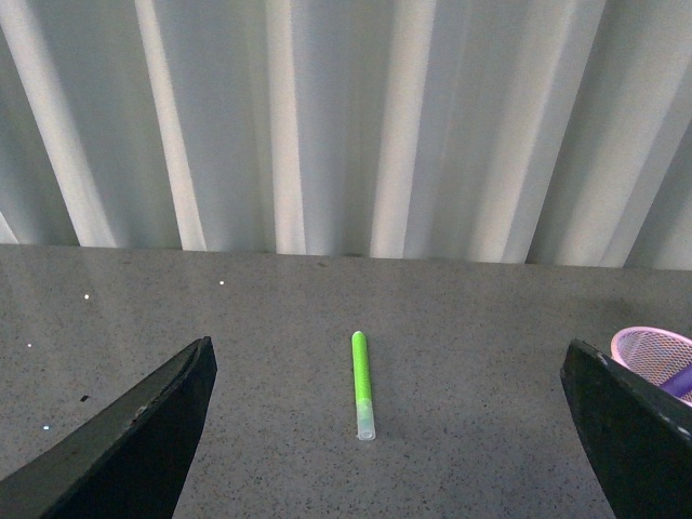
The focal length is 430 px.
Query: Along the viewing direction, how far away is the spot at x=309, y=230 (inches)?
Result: 25in.
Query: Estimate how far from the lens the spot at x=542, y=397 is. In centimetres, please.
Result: 44cm.
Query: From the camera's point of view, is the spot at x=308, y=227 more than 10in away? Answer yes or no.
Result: Yes.
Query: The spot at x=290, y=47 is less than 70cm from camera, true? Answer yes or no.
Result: Yes.
